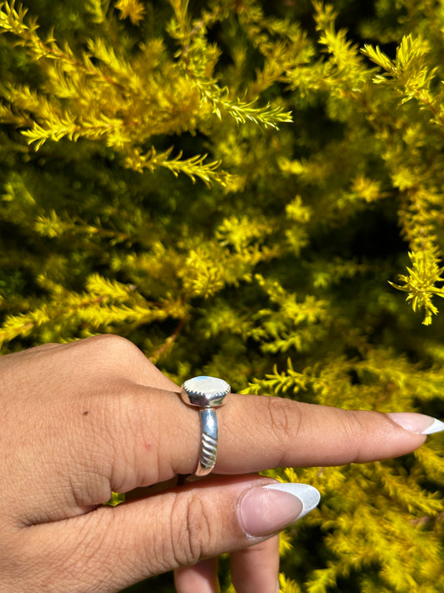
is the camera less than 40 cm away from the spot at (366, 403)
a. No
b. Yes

b

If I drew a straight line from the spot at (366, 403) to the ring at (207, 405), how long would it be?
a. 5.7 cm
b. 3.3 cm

a

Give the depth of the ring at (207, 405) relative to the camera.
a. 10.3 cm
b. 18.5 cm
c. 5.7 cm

b

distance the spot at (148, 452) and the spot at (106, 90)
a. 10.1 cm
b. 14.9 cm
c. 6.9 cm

a

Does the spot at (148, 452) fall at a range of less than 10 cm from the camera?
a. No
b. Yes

a

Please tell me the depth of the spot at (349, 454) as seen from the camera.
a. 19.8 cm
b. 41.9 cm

a

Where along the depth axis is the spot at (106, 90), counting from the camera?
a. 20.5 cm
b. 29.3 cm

a

